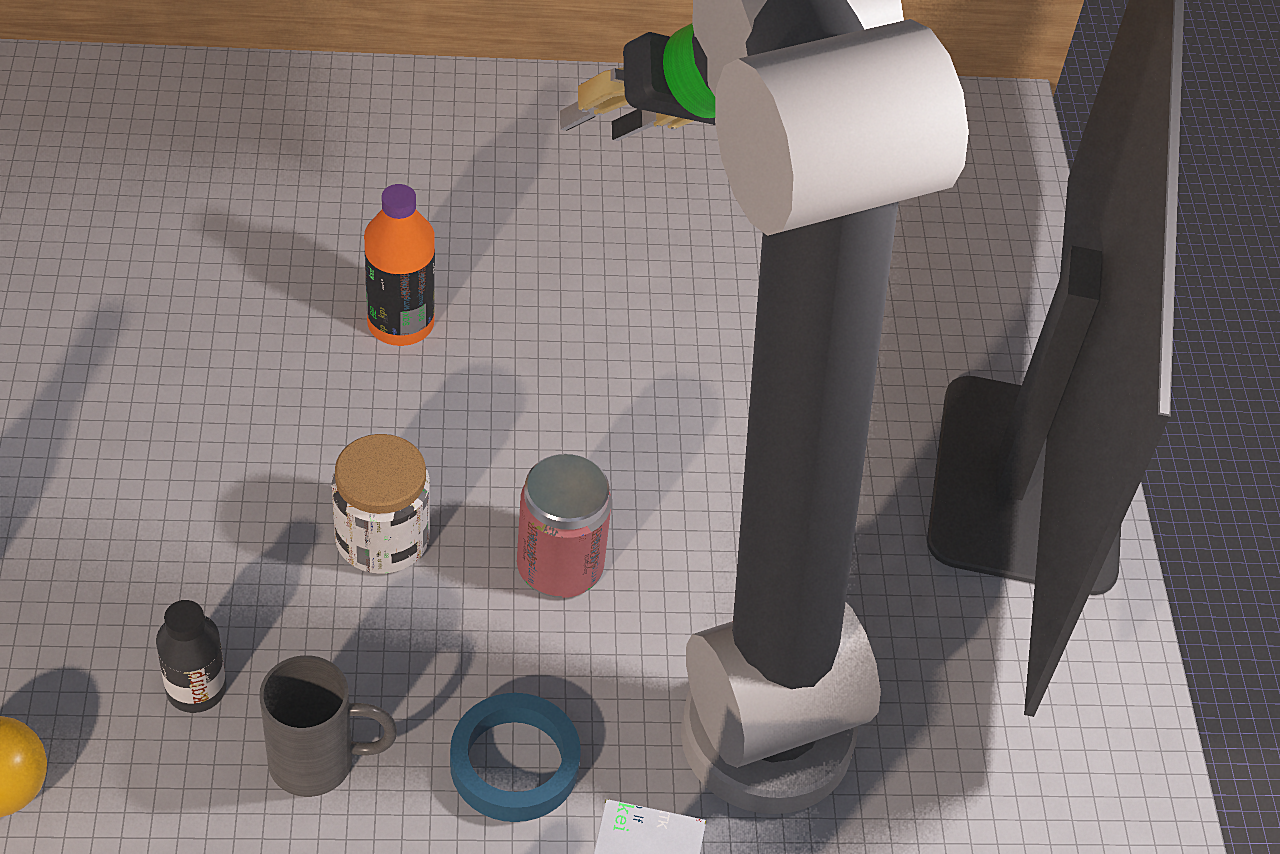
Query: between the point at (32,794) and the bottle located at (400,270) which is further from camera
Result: The farther one is the bottle located at (400,270).
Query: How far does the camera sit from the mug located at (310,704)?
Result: Depth: 163 cm.
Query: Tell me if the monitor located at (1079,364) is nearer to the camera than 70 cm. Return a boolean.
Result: False
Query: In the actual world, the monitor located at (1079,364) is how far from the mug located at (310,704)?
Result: 68 cm
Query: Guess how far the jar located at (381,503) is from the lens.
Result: Its depth is about 167 cm.
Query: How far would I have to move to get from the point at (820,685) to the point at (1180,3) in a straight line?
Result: I get 59 cm.
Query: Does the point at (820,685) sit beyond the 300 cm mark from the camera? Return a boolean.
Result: False
